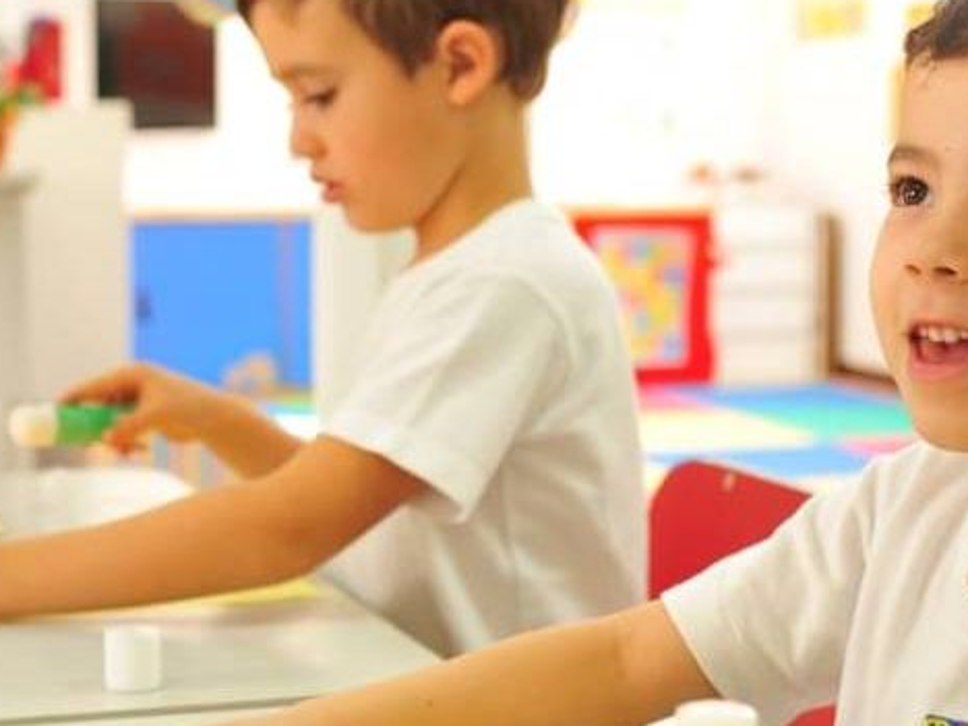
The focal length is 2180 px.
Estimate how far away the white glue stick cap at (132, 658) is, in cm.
108.1
